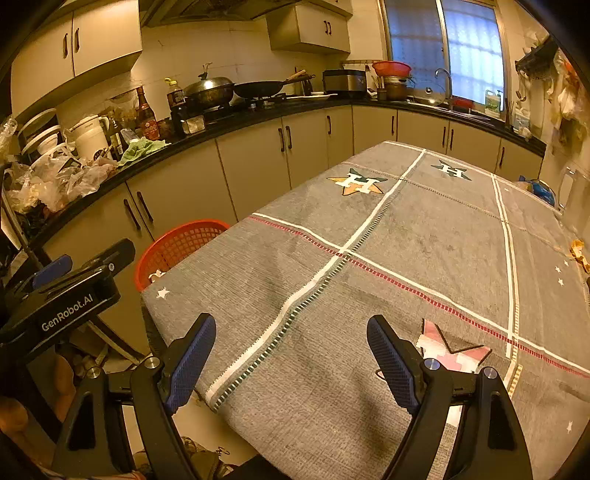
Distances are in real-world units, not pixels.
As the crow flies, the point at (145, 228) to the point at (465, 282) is 0.901 metres.
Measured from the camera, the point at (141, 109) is 0.634 metres away.
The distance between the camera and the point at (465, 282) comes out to 0.183 metres.
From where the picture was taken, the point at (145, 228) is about 0.708 metres away.
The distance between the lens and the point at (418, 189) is 0.333 metres.
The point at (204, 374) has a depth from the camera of 0.148 metres.
